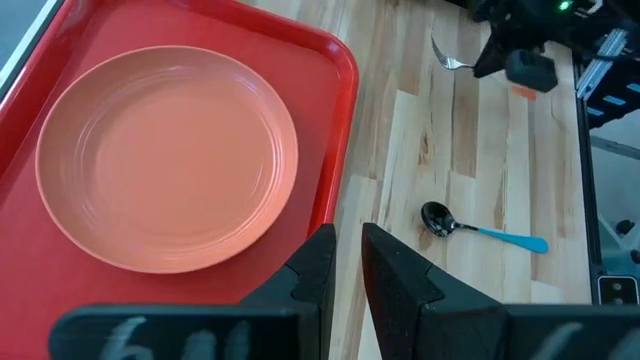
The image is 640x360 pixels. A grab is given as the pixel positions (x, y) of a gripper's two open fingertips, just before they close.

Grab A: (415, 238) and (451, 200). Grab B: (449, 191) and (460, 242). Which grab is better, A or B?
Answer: A

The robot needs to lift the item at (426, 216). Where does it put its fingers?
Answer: [[425, 195], [445, 245]]

